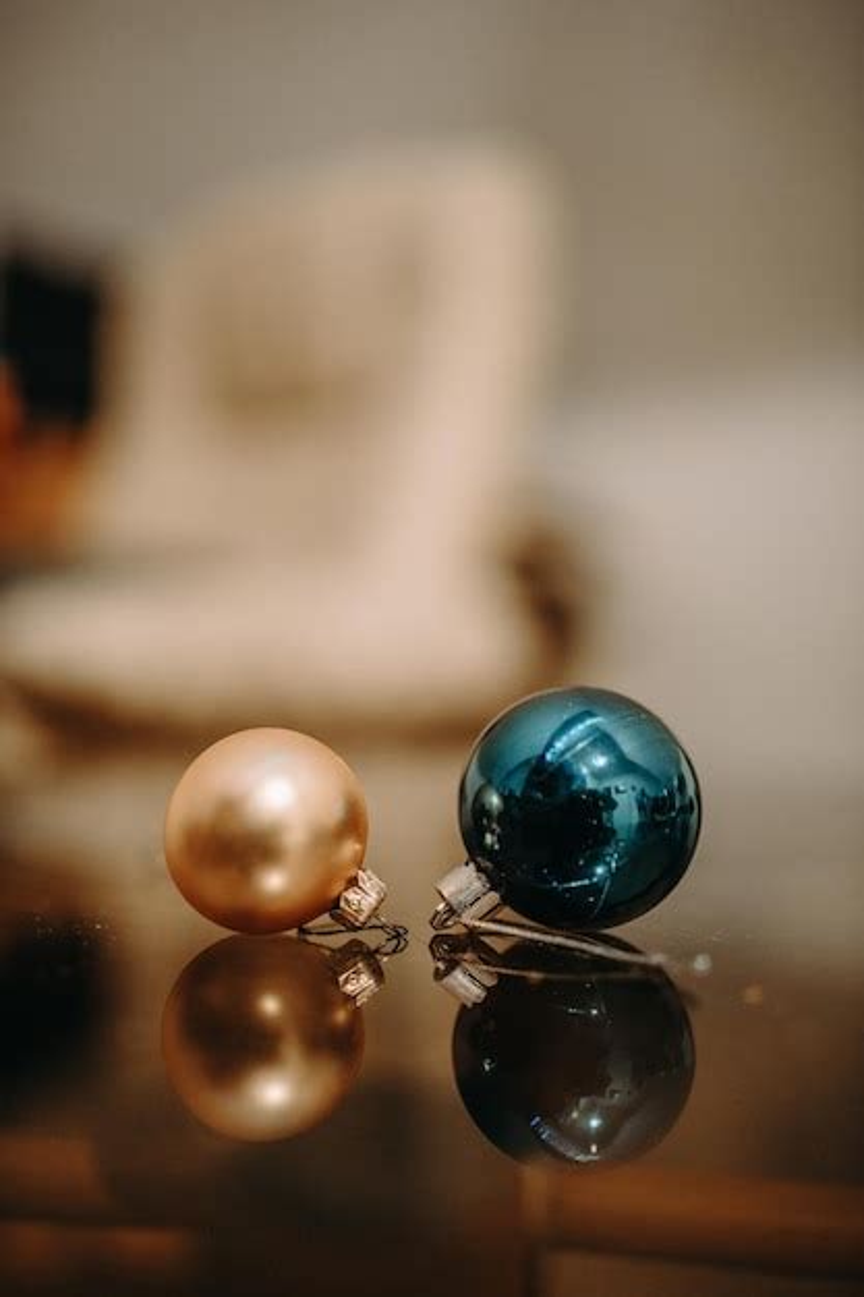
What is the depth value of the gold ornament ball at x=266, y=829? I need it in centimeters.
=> Looks like 32.6 cm.
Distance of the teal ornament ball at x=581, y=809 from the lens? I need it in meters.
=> Somewhere near 0.319 m.
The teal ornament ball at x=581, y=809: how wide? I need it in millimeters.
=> Roughly 40 mm.
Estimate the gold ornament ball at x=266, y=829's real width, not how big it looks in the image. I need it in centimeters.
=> The gold ornament ball at x=266, y=829: about 3.4 cm.
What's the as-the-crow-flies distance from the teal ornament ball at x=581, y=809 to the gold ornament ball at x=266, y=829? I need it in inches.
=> Straight line: 2.0 in.
